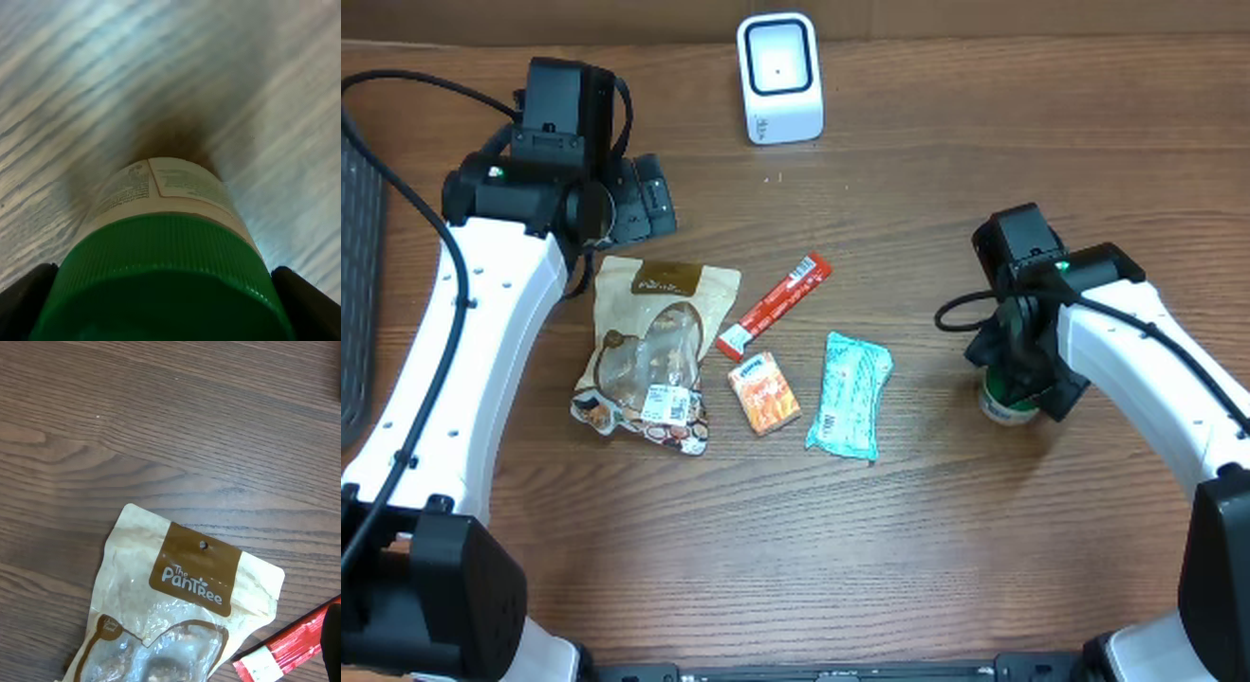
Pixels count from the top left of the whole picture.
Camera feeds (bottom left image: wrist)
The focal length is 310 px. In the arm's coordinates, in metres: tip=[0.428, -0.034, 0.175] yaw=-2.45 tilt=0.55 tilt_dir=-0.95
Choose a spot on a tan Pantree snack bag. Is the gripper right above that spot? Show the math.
Tan Pantree snack bag: pixel (177, 592)
Spot straight below the gripper: (145, 571)
Error right in the picture ~ 0.025 m
Error up in the picture ~ -0.017 m
Picture right, in the arm's axes = (cos(yaw), sin(yaw)) = (cos(-2.45), sin(-2.45)) = (-0.770, -0.638)
Picture up, in the arm's axes = (-sin(yaw), cos(yaw)) = (0.638, -0.770)
Move = error right * picture right + error up * picture up = 0.025 * (-0.770, -0.638) + (-0.017) * (0.638, -0.770) = (-0.030, -0.003) m
Target = tip + move = (0.428, -0.034) + (-0.030, -0.003) = (0.398, -0.037) m
Distance to move = sqrt((-0.030)**2 + (-0.003)**2) = 0.030 m
Lined up (within 0.02 m)? 0.030 >= 0.02, so no
